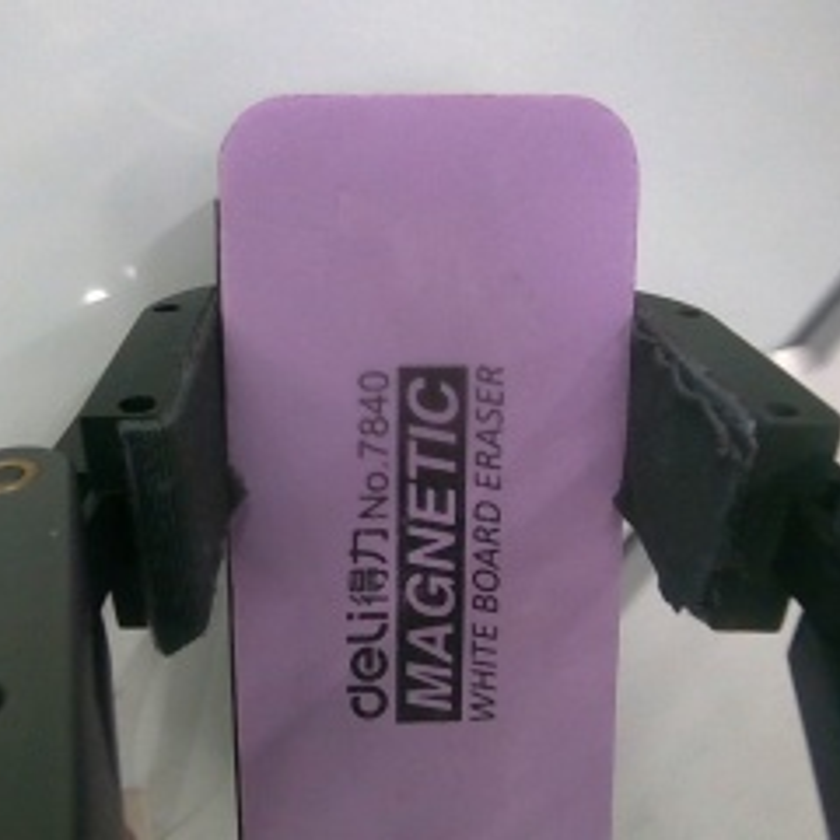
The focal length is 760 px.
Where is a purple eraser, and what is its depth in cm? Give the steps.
Pixel: (428, 211)
Opposite edges: (239, 469), (621, 469)
Size in pixels = 621 - 239 = 382 px
Real size ≈ 4.6 cm
Depth = focal length · real size / size in pixels = 760 · 4.6 / 382 = 9.2 cm
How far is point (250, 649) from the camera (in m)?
0.095
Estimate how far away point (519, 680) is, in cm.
9.6
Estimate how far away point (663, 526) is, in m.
0.084
